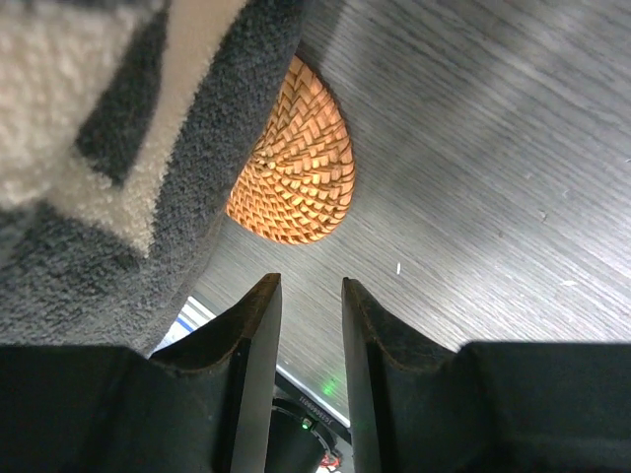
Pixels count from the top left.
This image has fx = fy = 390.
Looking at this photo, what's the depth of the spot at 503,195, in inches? Maybe 5.3 inches.
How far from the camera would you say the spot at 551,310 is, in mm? The depth is 151 millimeters.
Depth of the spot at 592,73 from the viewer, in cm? It's 10.2 centimeters away.
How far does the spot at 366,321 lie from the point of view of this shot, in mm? Looks like 95 millimeters.
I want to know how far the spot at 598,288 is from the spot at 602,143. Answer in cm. Best guess: 5.5 centimeters.
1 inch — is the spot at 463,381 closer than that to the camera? no
